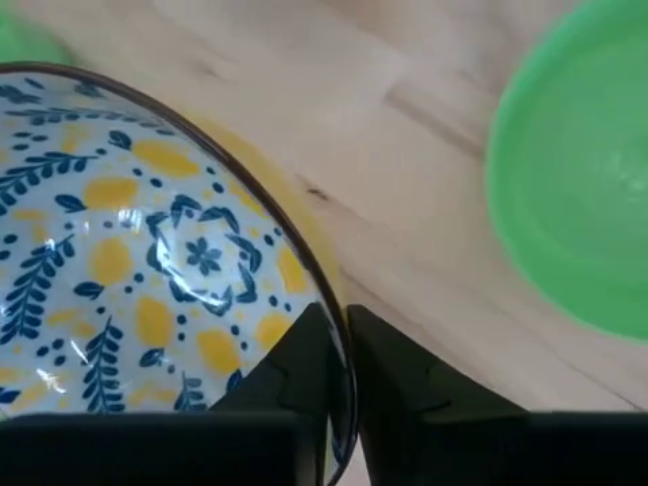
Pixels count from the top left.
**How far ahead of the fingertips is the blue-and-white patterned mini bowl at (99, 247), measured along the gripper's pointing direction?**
1.4 in

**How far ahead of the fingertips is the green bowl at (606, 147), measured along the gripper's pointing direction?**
3.2 in

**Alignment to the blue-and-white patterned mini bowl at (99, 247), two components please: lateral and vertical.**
Left by 2.9 in, up by 0.3 in

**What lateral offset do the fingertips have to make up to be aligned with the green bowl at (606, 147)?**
Right by 4.5 in

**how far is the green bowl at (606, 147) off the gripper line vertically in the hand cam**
Up by 1.3 in

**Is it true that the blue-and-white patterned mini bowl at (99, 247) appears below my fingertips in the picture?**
No

